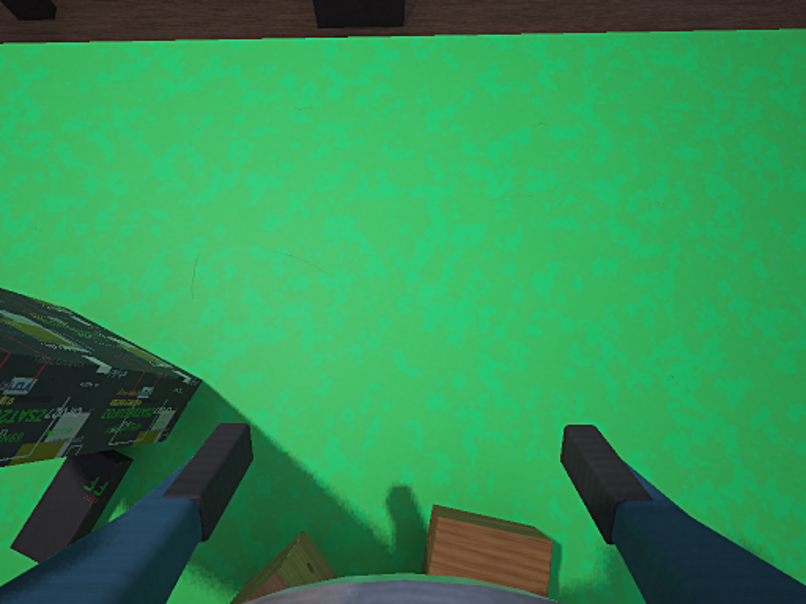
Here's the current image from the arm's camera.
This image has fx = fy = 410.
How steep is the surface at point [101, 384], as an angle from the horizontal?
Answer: roughly 90 degrees
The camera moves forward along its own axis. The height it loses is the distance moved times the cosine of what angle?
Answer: roughly 14 degrees
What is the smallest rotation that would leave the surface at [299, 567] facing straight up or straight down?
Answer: roughly 90 degrees
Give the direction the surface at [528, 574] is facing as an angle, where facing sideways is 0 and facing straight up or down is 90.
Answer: roughly 90 degrees
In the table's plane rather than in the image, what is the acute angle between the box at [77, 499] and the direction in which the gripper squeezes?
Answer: roughly 66 degrees
